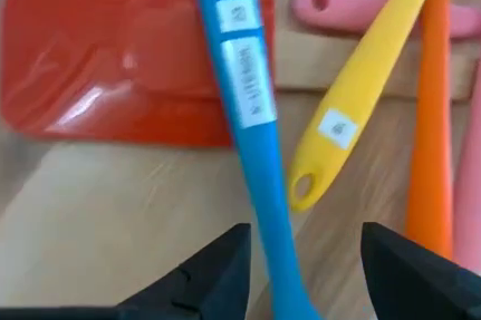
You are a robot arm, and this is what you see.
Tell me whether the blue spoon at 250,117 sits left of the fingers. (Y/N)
Y.

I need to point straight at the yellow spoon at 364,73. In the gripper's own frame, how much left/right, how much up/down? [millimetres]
Right 20 mm; up 46 mm.

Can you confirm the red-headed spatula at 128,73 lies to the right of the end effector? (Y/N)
N.

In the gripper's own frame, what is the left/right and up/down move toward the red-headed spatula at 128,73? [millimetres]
Left 57 mm; up 47 mm.

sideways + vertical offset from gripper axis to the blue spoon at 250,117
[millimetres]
Left 18 mm; up 34 mm.

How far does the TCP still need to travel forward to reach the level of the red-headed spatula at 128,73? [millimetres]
22 mm.

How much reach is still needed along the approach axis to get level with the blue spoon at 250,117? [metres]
0.014 m.

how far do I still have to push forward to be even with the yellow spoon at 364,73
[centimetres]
3.1 cm.

